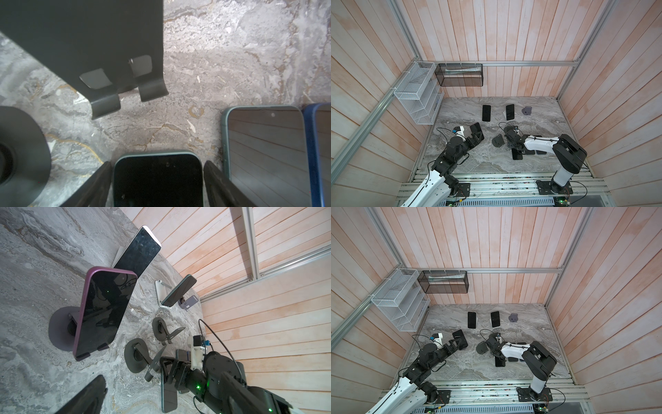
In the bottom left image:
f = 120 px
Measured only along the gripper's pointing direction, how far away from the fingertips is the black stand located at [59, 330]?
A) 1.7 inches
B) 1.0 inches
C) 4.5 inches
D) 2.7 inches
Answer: C
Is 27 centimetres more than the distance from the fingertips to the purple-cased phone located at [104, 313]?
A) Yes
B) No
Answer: A
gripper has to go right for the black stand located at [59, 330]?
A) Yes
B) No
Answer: B
